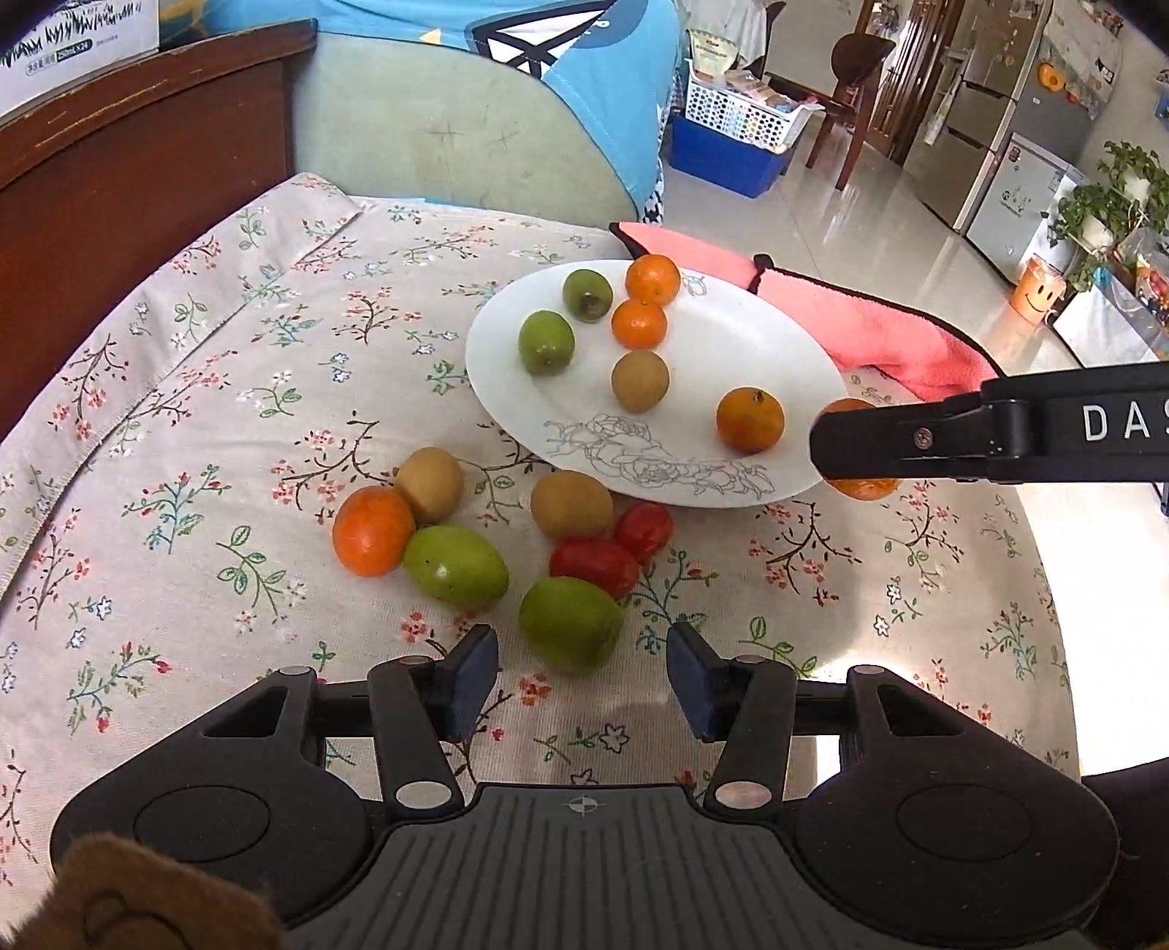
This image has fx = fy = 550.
width of the green fruit?
Options: 1.9 centimeters | 9.6 centimeters | 3.2 centimeters | 5.6 centimeters
3.2 centimeters
Which is the closer of the two, the white plate or the green fruit?
Options: the green fruit | the white plate
the green fruit
how far away is the white plate at (746, 344) from the green fruit at (570, 622)
Options: 21.7 centimeters | 10.2 centimeters | 46.0 centimeters
21.7 centimeters
